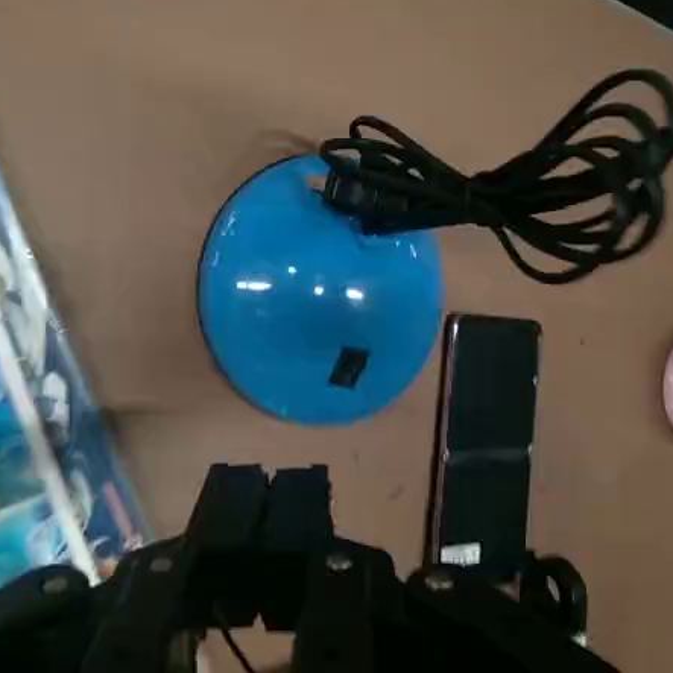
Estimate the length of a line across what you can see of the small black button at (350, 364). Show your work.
True span ≈ 2.0 cm
Opposite edges: (341, 386), (358, 349)
Span in the image = sqrt((358 - 341)^2 + (386 - 349)^2) = 41 px
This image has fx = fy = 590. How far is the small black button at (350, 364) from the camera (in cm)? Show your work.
Depth = focal length * true span / span in the image = 590 * 2.0 / 41 = 28.8 cm
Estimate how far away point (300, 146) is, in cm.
29.9
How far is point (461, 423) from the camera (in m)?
0.35
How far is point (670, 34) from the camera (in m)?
0.44
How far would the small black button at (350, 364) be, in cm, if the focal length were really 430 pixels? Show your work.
Depth = focal length * true span / span in the image = 430 * 2.0 / 41 = 21.0 cm
